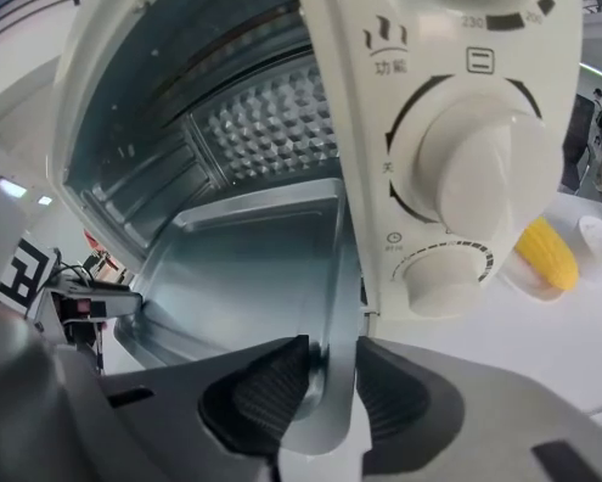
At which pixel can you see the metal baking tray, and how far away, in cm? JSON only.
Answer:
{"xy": [246, 272], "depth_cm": 16.5}

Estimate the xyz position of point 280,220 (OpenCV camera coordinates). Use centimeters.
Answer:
(-2.0, -2.0, 18.0)

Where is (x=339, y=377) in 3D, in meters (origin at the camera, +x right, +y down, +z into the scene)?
(0.020, 0.077, 0.085)

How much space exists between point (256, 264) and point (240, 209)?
7.8cm

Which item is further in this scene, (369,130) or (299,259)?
(299,259)

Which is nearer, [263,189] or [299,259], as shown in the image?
[299,259]

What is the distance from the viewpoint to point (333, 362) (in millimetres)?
92

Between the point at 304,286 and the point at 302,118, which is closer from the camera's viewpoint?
the point at 304,286

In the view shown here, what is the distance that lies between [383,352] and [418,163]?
0.077 meters

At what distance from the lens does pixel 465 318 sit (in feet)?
0.394

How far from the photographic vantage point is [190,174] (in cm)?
32.3

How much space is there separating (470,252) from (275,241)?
0.145 meters

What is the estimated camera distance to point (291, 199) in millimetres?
185

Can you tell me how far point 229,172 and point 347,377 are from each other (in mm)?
407

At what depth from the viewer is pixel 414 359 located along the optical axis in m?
0.056

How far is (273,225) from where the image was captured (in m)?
0.180

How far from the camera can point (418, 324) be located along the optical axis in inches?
5.41

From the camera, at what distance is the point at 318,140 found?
0.281 metres
